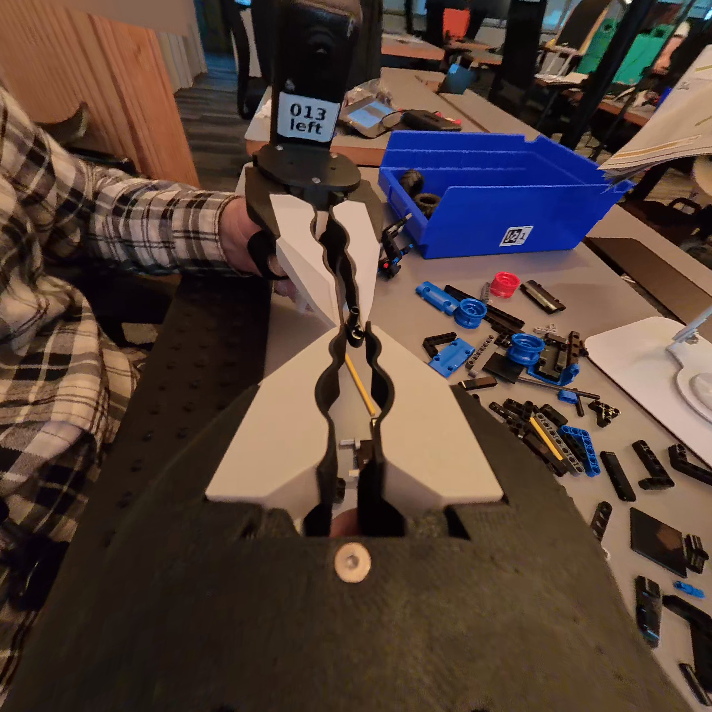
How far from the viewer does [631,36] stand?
2.316 ft

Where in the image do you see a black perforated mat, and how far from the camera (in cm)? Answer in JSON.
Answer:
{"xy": [200, 346], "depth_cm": 27.1}

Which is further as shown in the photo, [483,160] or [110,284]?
[483,160]

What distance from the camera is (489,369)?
0.299 metres

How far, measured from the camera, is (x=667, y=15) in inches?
180.17

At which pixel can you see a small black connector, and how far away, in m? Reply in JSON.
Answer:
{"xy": [356, 333], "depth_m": 0.152}

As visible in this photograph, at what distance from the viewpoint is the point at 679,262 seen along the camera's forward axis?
484 millimetres

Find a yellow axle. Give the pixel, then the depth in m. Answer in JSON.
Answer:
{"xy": [360, 385], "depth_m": 0.276}

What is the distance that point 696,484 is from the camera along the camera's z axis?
246mm

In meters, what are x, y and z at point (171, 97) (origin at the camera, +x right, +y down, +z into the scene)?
(-0.343, -0.481, 0.556)

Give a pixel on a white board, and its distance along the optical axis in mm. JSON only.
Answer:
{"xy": [635, 366], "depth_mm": 322}

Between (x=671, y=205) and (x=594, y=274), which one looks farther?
(x=671, y=205)

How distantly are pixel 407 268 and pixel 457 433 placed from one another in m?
0.365

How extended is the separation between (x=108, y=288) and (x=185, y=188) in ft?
0.861

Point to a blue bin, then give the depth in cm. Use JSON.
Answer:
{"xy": [493, 193], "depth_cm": 35.8}

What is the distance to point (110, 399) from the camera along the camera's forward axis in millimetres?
238

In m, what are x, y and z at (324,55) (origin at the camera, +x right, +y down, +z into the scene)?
(-0.018, -0.169, 0.168)

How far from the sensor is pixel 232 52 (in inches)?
192.00

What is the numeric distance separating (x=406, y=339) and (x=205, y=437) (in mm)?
269

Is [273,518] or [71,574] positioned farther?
[71,574]

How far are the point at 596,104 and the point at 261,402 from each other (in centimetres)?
120.4

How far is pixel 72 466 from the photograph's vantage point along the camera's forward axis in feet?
0.621
